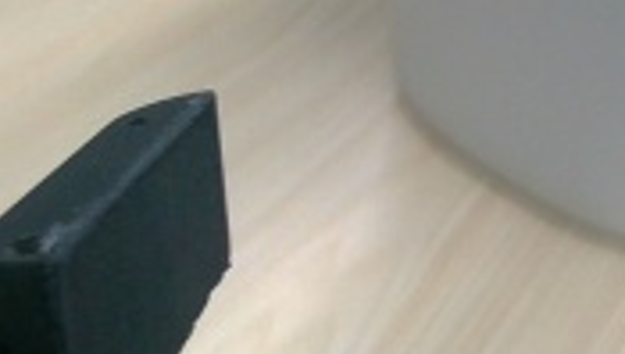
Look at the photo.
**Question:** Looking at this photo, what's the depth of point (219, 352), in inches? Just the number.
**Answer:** 11.1

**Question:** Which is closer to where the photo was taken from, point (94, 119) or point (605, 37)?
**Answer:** point (605, 37)

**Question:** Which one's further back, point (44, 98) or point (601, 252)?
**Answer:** point (44, 98)

